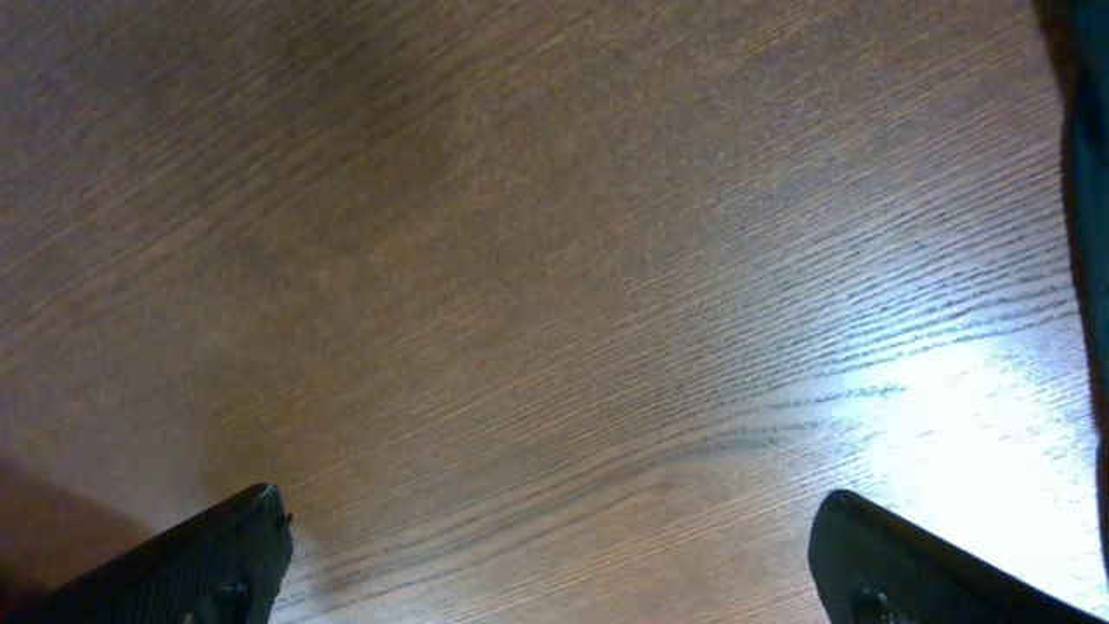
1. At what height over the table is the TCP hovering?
12.5 centimetres
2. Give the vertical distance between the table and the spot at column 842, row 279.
0.0 centimetres
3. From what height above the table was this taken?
20.5 centimetres
